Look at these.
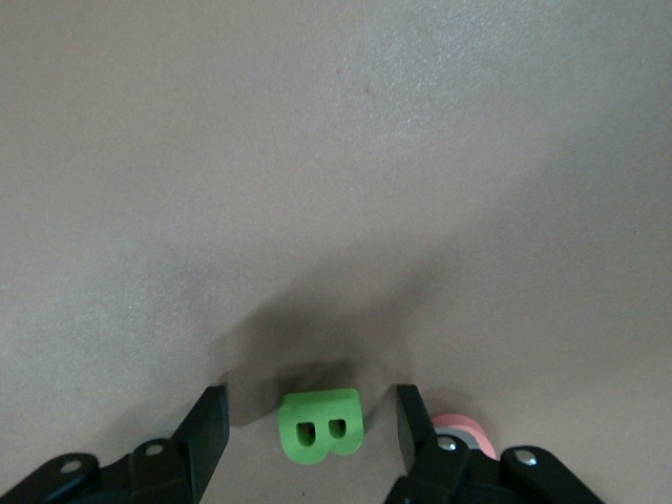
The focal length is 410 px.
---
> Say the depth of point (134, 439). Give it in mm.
161
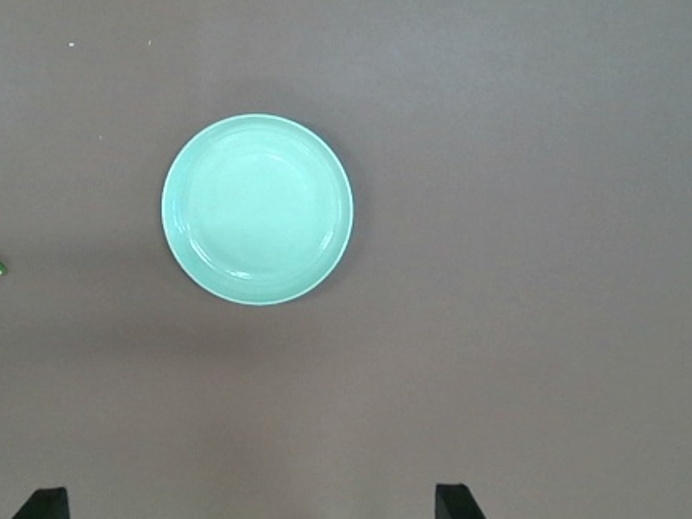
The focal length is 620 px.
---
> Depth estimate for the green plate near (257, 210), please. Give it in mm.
659
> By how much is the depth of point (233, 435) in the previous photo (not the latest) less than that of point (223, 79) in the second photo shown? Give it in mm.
475
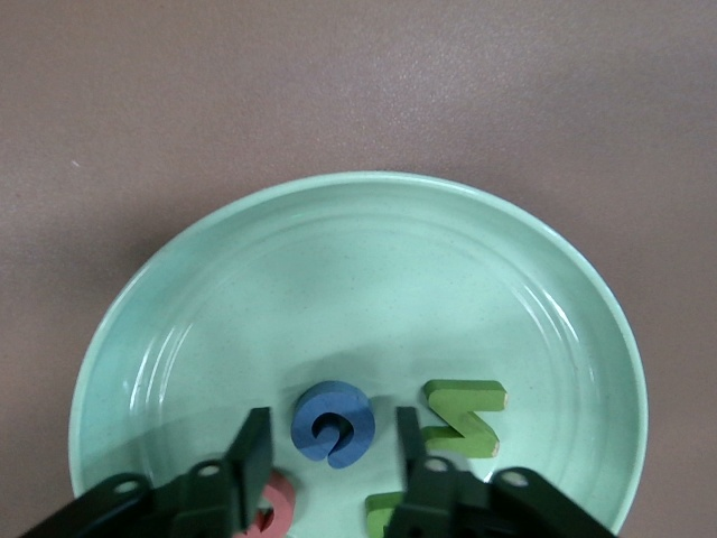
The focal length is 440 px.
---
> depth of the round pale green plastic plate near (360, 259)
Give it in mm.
155
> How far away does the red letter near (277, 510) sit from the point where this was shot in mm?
168
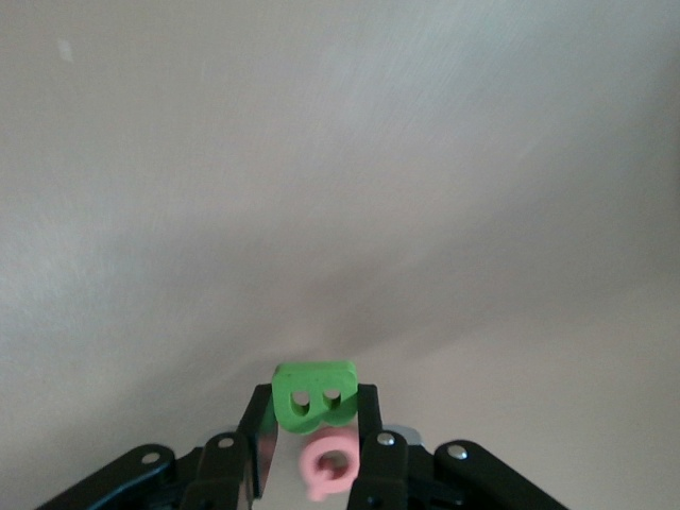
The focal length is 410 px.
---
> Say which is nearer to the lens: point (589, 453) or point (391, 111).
point (391, 111)
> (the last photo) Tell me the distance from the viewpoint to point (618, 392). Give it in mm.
215
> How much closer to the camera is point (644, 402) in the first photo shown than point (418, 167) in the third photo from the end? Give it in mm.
507
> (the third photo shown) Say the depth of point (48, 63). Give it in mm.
138
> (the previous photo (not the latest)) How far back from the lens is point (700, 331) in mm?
175
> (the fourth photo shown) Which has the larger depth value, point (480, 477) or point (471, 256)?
point (471, 256)
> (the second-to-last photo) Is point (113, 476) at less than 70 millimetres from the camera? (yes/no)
No.
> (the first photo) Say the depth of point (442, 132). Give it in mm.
141
